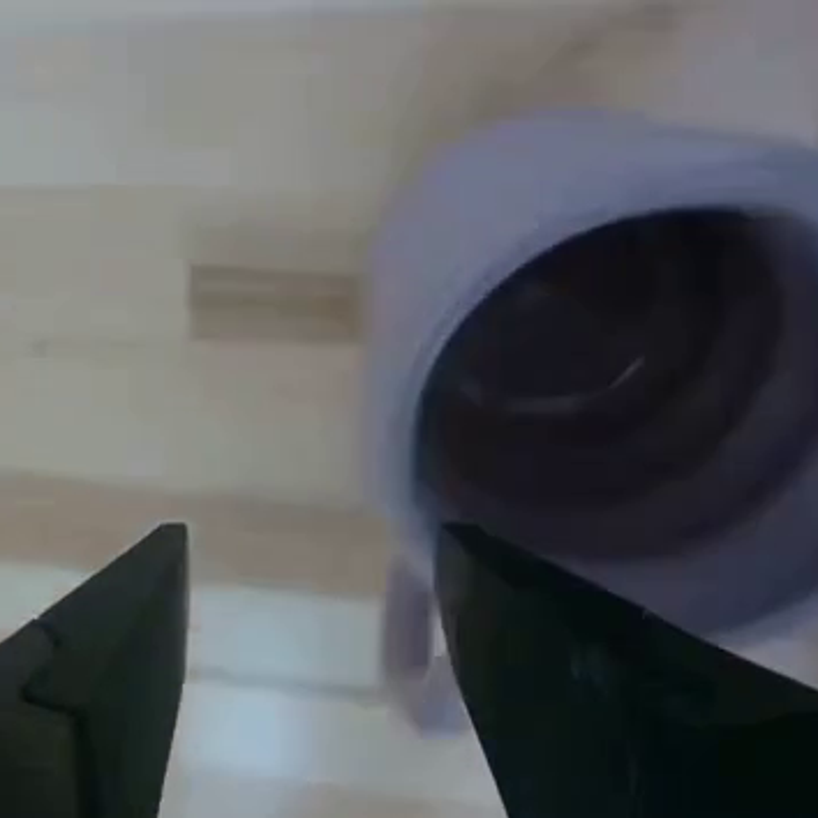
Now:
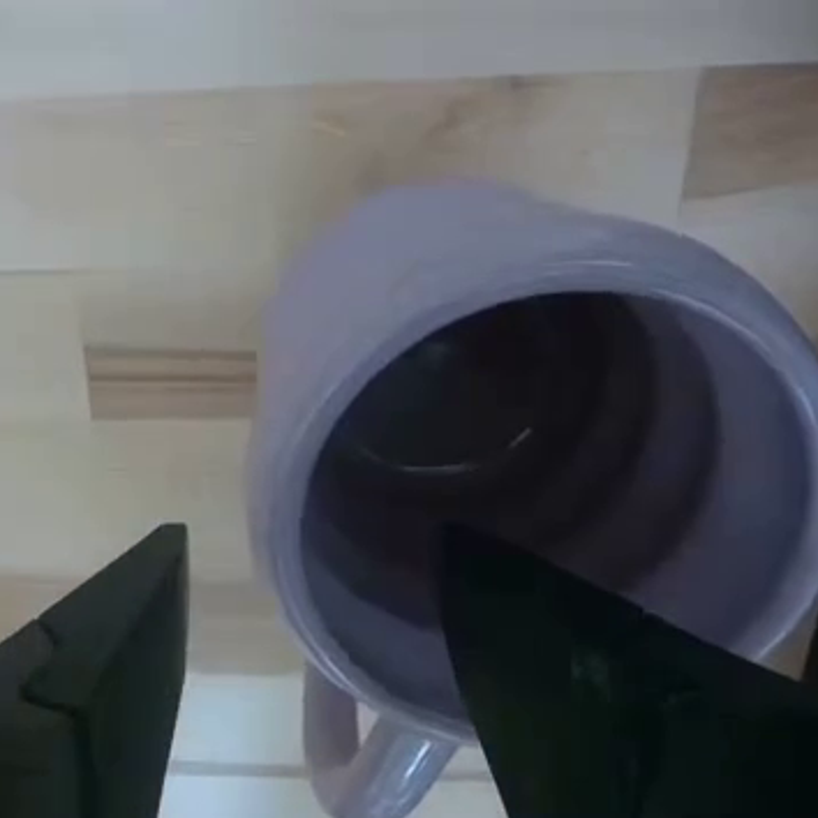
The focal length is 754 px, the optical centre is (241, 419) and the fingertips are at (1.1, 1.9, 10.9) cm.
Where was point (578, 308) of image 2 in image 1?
[698, 228]
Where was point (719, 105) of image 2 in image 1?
out of view
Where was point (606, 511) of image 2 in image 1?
[712, 451]
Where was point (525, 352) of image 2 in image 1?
[640, 285]
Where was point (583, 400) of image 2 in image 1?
[697, 337]
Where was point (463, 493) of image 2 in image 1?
[570, 427]
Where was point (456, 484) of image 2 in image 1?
[564, 418]
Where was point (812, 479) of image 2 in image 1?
out of view
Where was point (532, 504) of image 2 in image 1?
[635, 442]
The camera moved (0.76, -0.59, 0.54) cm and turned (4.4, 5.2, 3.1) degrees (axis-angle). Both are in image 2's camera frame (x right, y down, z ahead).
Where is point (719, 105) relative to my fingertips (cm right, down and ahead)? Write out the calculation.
In image 1: out of view, so can't triangulate
Estimated depth: about 17.5 cm
Right of the camera: about 11.3 cm
Down from the camera: about -7.4 cm
From the fingertips = (right, down, depth) - fingertips = (11.3, -7.4, 17.5) - (1.1, 1.9, 10.9) = (10.2, -9.3, 6.6) cm
Is that point where the fingertips would close? no
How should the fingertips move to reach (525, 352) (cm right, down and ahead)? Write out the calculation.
In image 1: (640, 285)
Lens distortion: small
With the camera's turn undone = (640, 285) rotated by (-4.4, -5.2, -3.1) degrees = (547, 330)
Parallax in x = 547 - 525 = 22 px
Pixels from centre = 547 - 241 = 306 px
Depth = (focal length * move right - pixels from centre * move ahead) / parallax = (754 * 0.76 - 306 * 0.54) / 22 = (573.04 - 165.24) / 22 = 407.8 / 22 = 18.5 cm
Right of the camera = (x - centre x) * depth / focal length = (525 - 241) * 18.5 / 754 = 7.0 cm
Down from the camera = (y - centre y) * depth / focal length = (352 - 419) * 18.5 / 754 = -1.6 cm
From the fingertips = (right, down, depth) - fingertips = (7.0, -1.6, 18.5) - (1.1, 1.9, 10.9) = (5.9, -3.5, 7.6) cm
Is that point where the fingertips would close? no
